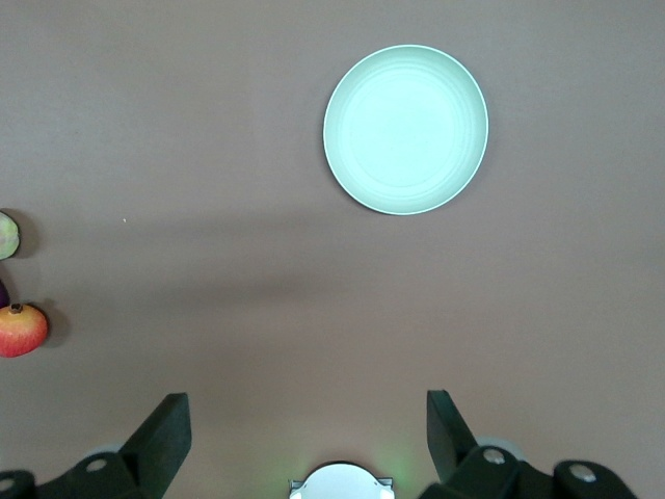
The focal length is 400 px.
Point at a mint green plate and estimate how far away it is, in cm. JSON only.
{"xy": [405, 129], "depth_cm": 56.5}
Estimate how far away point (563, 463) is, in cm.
9.9
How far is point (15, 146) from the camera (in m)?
0.585
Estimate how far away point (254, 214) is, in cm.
60.3
